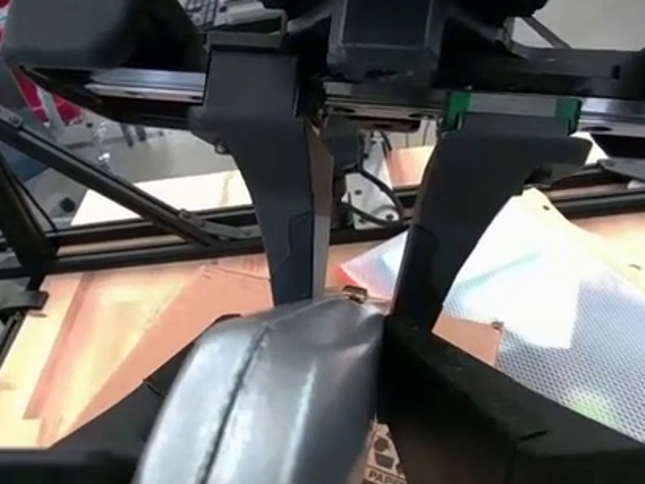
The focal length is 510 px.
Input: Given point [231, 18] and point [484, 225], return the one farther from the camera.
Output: Point [231, 18].
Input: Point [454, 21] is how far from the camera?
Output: Approximately 4.3 in.
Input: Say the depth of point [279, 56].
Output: Approximately 4.6 in.
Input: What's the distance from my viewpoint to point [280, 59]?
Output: Approximately 4.6 in.
